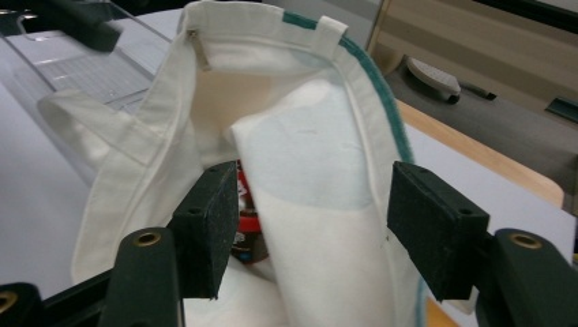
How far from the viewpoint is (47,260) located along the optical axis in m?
0.244

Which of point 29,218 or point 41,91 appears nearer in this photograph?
point 29,218

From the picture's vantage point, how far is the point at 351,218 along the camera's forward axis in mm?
187

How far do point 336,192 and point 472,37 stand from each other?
1.386m

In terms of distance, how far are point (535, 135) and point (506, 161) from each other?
159.7 cm

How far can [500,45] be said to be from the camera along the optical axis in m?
1.181

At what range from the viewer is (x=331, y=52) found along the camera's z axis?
0.255 metres

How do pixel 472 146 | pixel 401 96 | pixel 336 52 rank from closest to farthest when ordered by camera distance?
pixel 336 52
pixel 472 146
pixel 401 96

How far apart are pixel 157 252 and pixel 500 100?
2381 millimetres

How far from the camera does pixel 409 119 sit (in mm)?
523

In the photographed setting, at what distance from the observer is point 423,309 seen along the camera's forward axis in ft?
0.451

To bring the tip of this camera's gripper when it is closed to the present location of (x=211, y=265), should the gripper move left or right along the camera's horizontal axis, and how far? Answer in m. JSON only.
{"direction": "left", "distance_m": 0.028}

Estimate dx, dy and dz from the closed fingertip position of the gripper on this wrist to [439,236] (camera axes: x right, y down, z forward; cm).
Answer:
(2.9, 1.2, -3.9)

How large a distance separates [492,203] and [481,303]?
0.376m

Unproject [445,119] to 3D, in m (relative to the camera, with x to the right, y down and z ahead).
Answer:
(0.880, -0.246, 1.656)

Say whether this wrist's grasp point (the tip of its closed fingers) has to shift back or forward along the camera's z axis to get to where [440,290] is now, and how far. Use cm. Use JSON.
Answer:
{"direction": "back", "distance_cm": 3.9}

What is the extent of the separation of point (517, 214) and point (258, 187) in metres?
0.352

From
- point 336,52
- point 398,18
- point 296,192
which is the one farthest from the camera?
point 398,18

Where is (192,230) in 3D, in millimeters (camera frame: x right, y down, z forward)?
(-22, 16, 70)

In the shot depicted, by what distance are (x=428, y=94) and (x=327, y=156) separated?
1.873m

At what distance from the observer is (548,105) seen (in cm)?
116.3

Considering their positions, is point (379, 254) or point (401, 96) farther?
point (401, 96)

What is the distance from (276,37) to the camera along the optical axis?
0.849ft

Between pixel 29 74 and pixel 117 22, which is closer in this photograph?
pixel 29 74

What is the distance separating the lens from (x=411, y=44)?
4.624 ft

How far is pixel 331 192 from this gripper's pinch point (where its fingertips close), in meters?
0.088

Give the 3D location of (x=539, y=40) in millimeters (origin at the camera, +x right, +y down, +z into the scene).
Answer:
(937, -459, 1099)
